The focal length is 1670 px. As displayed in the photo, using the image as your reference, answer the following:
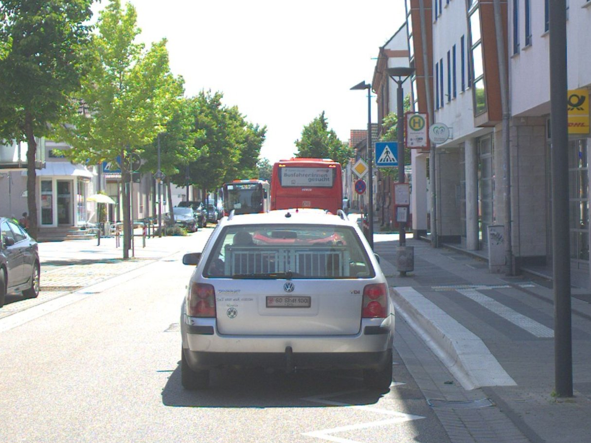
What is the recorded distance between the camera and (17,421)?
11.9m

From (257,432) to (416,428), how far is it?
1.10 metres

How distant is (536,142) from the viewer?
109 feet

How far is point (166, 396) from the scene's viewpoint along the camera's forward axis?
1333 centimetres

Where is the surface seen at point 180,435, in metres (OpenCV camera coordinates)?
(-0.77, 1.41, 11.06)

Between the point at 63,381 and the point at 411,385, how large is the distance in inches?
120

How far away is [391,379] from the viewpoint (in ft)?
43.4

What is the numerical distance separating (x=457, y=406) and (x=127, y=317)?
35.7ft

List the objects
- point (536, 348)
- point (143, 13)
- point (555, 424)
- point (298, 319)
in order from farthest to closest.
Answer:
point (143, 13) → point (536, 348) → point (298, 319) → point (555, 424)

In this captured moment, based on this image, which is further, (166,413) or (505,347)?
(505,347)

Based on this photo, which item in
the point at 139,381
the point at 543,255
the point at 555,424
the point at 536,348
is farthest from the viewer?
the point at 543,255

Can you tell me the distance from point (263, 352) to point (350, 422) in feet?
3.69

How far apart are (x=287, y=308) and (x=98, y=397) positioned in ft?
5.86

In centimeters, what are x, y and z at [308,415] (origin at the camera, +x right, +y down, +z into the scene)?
(9, 140, 1209)

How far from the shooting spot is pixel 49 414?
40.7 feet

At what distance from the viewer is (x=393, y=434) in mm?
11235

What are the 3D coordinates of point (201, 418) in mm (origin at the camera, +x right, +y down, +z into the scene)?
(-671, 1403, 11949)

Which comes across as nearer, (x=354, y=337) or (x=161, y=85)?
(x=354, y=337)

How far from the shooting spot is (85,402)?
12923 mm

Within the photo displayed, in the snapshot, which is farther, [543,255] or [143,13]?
[143,13]

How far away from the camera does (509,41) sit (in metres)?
33.5

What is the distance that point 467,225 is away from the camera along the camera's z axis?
5329 centimetres

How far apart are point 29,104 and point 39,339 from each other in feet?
39.1
